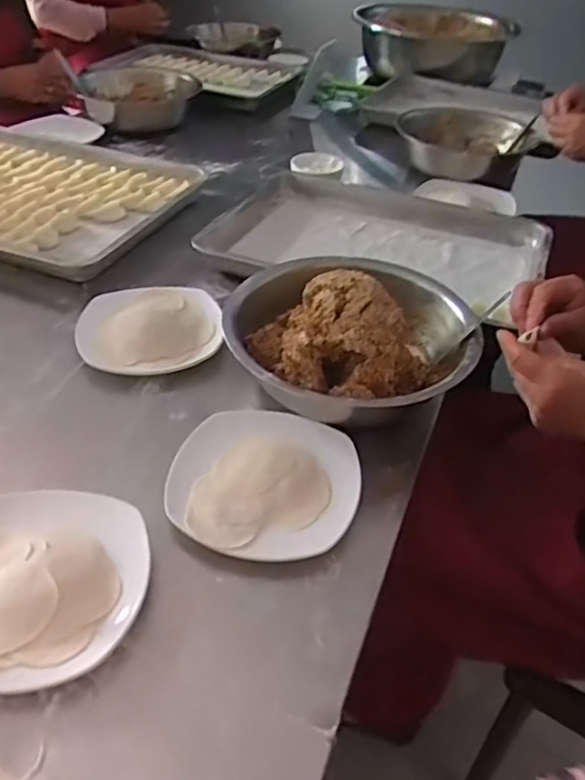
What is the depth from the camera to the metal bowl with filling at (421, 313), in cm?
73.1
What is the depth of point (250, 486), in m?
0.600
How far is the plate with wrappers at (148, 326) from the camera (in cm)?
79.0
